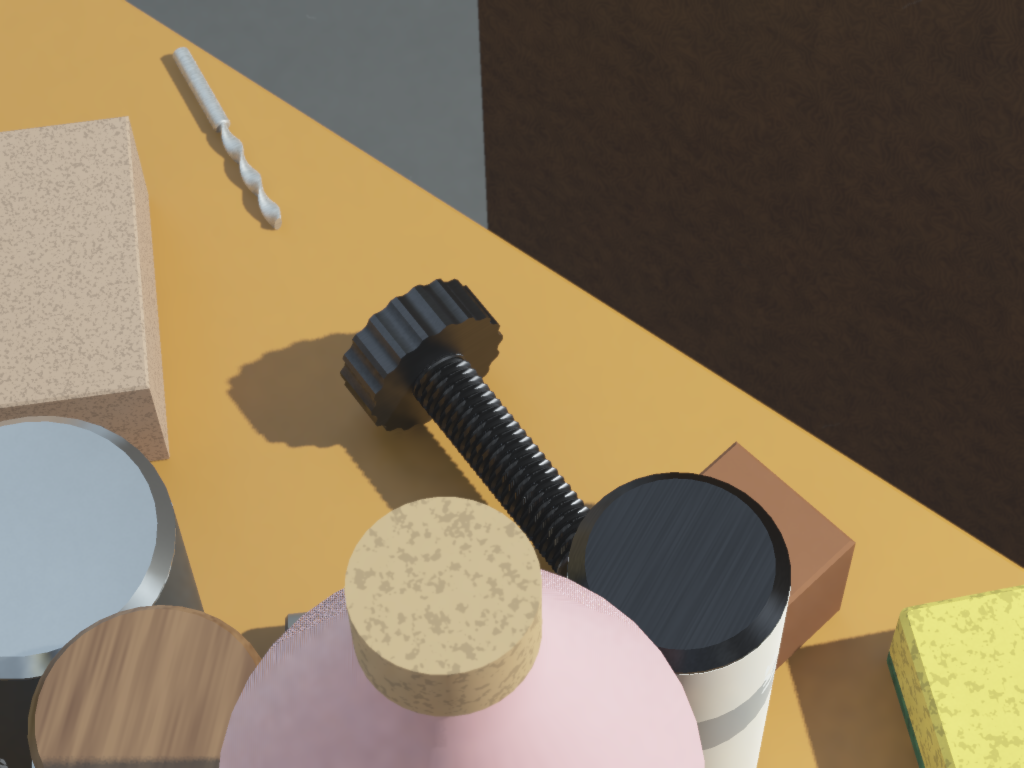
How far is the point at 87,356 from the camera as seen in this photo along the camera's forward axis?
0.697m

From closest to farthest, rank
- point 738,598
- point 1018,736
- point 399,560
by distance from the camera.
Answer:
point 399,560 → point 738,598 → point 1018,736

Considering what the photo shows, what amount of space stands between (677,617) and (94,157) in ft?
0.911

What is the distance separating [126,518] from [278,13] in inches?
55.53

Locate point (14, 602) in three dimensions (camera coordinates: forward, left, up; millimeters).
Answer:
(582, 122, -54)

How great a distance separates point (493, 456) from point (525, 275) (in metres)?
0.090

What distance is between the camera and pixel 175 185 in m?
0.782

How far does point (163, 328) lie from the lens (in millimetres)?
753

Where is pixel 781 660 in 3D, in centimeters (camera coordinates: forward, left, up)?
(68.5, -7.8, -8.0)

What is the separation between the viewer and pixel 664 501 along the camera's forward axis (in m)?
0.567

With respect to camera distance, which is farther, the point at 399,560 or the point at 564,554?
the point at 564,554

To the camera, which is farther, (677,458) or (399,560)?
(677,458)

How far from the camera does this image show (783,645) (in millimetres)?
675

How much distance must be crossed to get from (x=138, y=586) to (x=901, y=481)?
0.928 metres

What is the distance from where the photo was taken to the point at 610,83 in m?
1.338

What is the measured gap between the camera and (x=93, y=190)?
0.727 metres

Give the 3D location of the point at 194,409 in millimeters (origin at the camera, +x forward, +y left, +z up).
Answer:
(738, 99, -8)

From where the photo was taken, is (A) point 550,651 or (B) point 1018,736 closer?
(A) point 550,651

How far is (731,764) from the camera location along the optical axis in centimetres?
61.0

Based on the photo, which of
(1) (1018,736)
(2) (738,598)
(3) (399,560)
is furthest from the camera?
(1) (1018,736)

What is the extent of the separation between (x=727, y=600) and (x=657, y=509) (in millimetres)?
29

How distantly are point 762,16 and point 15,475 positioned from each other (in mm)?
683

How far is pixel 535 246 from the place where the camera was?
153.9 cm
